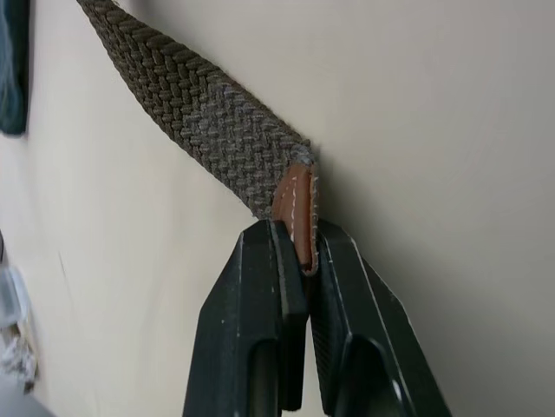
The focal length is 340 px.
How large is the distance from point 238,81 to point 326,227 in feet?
0.208

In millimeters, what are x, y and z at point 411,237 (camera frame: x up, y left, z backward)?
(-7, -34, -85)

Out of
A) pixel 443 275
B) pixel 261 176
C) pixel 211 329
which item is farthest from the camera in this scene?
pixel 261 176

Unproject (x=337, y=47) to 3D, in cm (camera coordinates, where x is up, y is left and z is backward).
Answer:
(4.1, -1.6, -8.7)

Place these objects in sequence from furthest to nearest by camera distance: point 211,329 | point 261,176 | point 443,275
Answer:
1. point 261,176
2. point 443,275
3. point 211,329

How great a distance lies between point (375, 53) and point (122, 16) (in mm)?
93

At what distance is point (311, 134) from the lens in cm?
9.8

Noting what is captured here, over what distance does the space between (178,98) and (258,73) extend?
0.030 meters

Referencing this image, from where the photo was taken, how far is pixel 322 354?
0.222 feet

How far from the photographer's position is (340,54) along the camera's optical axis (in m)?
0.087

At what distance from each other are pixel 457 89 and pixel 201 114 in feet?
0.251

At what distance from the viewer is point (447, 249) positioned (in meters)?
0.080

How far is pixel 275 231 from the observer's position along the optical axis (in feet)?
0.246

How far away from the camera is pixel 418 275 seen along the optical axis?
0.086 meters

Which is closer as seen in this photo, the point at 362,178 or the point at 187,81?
the point at 362,178

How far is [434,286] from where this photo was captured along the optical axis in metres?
0.083

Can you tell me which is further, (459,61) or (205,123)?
(205,123)

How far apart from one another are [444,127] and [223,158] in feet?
0.215

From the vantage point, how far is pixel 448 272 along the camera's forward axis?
0.265ft

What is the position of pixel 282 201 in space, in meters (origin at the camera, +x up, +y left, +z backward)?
(0.002, -0.002, -0.087)

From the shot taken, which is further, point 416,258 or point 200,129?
point 200,129

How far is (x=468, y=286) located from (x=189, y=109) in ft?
0.323

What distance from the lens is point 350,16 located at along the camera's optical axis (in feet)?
0.274
